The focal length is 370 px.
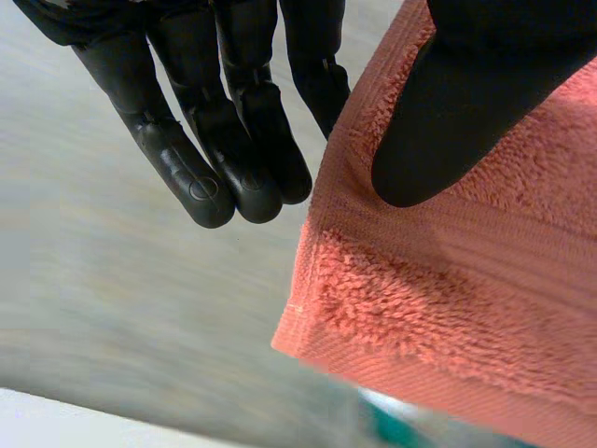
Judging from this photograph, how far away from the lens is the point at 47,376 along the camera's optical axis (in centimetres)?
52.9

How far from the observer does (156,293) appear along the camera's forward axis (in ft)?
1.767

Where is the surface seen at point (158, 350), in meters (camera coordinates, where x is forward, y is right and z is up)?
(0.550, -0.213, -0.186)

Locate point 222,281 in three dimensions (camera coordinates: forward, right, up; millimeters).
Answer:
(556, -117, -82)

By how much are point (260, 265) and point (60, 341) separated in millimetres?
308

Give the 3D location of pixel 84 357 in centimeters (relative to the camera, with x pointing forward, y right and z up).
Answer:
(53.4, -31.6, -19.3)

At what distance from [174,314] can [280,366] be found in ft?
0.609

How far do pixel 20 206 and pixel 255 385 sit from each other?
1.398 feet

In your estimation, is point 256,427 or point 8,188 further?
point 256,427

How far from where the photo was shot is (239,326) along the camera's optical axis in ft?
1.863

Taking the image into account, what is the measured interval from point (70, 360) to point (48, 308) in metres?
0.085

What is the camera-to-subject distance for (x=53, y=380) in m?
0.532

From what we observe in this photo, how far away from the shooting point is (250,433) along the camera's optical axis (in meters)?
0.592

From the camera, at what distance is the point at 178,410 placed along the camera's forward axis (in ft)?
1.867

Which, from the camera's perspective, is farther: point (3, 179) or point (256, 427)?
point (256, 427)

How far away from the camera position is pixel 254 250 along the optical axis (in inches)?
22.08

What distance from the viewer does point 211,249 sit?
0.548 meters

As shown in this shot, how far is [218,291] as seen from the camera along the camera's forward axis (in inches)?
21.91

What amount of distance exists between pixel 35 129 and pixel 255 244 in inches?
13.25

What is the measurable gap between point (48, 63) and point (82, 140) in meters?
0.107
